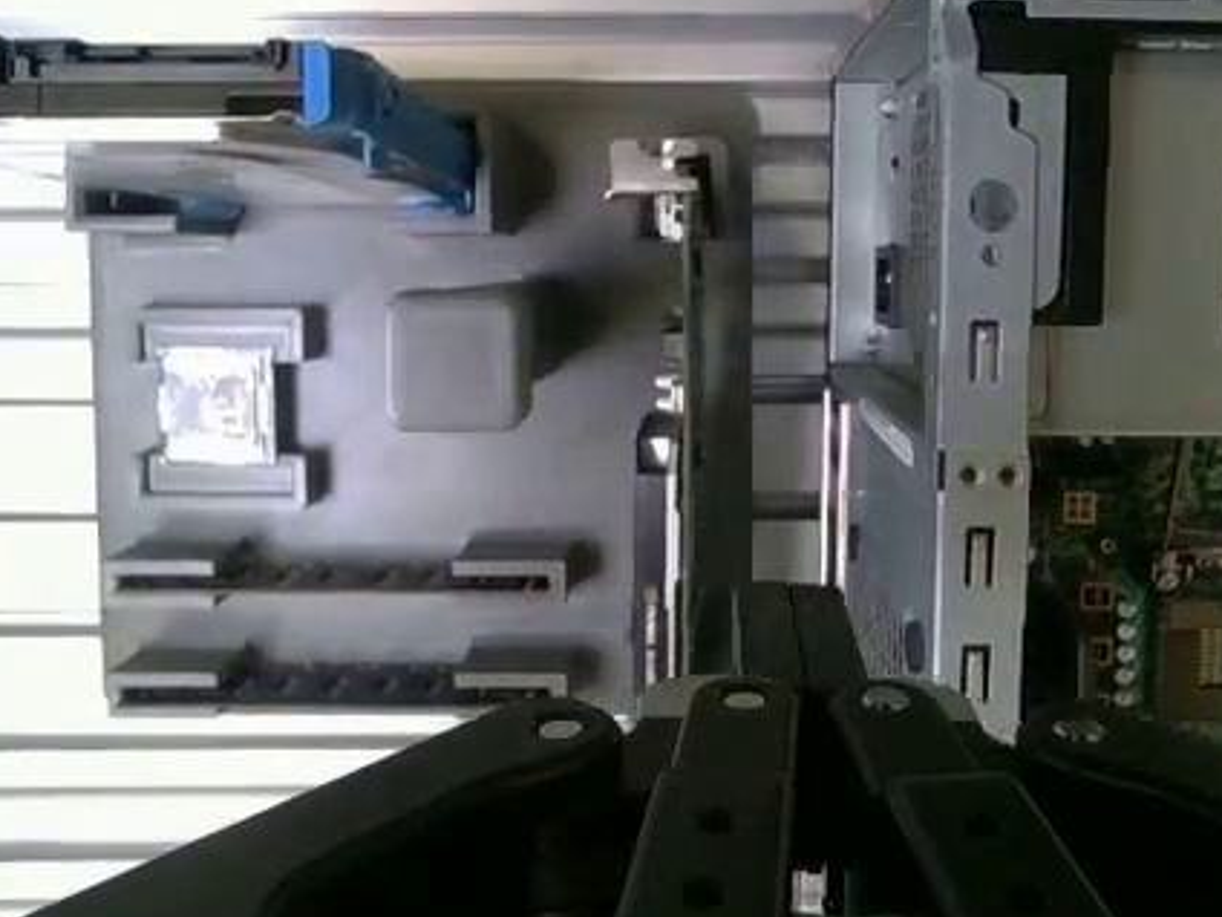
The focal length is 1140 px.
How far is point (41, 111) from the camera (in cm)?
22.1
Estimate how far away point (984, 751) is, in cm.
10.9
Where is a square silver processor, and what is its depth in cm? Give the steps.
Location: (217, 393)
Edge pixels: (157, 406), (275, 406)
Size in the image = 275 − 157 = 118 px
Actual size ≈ 3.7 cm
Distance = focal length × actual size ÷ size in the image = 1140 × 3.7 ÷ 118 = 35.7 cm
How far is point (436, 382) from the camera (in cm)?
23.4
